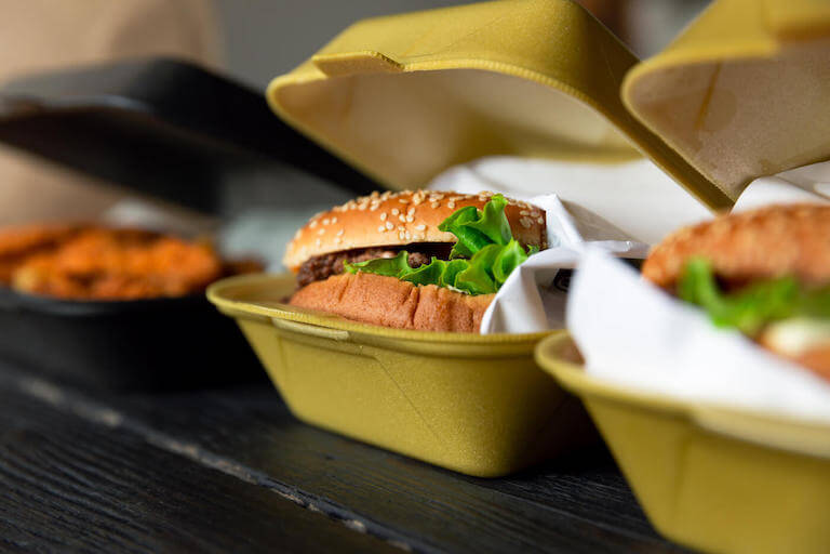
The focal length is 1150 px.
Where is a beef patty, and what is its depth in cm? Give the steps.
Position in the image: (367, 253)
Edges: (297, 273), (452, 246)
Span in pixels = sqrt((452 - 297)**2 + (273 - 246)**2) = 157 px
True span ~ 7.0 cm
Depth = focal length * true span / span in pixels = 1150 * 7.0 / 157 = 51.3 cm
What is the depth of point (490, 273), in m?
0.457
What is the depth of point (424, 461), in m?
0.474
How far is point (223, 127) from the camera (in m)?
0.568
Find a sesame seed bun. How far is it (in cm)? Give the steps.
Position in the image: (400, 223)
Edges: (294, 236), (543, 210)
Span in pixels = sqrt((543 - 294)**2 + (236 - 210)**2) = 250 px
True span ~ 10.6 cm
Depth = focal length * true span / span in pixels = 1150 * 10.6 / 250 = 48.8 cm
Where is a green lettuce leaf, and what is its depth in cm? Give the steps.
Position in the image: (467, 253)
Edges: (346, 271), (536, 247)
Span in pixels = sqrt((536 - 346)**2 + (271 - 247)**2) = 192 px
True span ~ 7.7 cm
Depth = focal length * true span / span in pixels = 1150 * 7.7 / 192 = 46.1 cm
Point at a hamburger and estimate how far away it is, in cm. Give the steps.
Position in the image: (413, 258)
Edges: (292, 271), (545, 240)
Span in pixels = sqrt((545 - 292)**2 + (271 - 240)**2) = 255 px
True span ~ 10.5 cm
Depth = focal length * true span / span in pixels = 1150 * 10.5 / 255 = 47.4 cm
